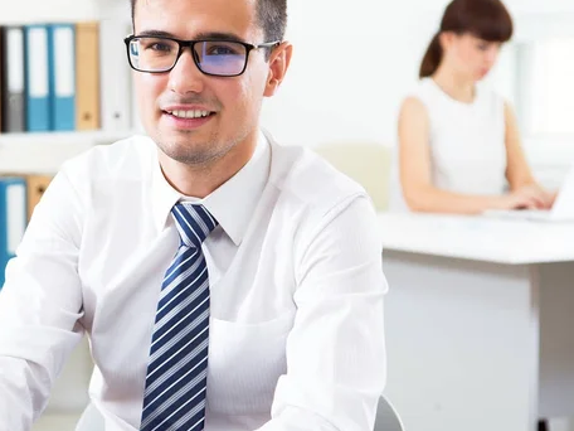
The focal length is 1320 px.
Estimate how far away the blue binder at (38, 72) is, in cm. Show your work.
Edge pixels: (36, 25), (39, 132)
Real size ≈ 30.5 cm
Apparent size = √((39 − 36)² + (132 − 25)²) = 107 px
Depth = focal length × real size / apparent size = 1320 × 30.5 / 107 = 376.3 cm
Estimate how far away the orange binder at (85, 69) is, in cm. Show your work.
Edge pixels: (87, 21), (87, 131)
Real size ≈ 31.9 cm
Apparent size = 131 − 21 = 110 px
Depth = focal length × real size / apparent size = 1320 × 31.9 / 110 = 382.8 cm
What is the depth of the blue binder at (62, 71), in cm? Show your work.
Edge pixels: (61, 23), (63, 131)
Real size ≈ 31.1 cm
Apparent size = √((63 − 61)² + (131 − 23)²) = 108 px
Depth = focal length × real size / apparent size = 1320 × 31.1 / 108 = 380.1 cm
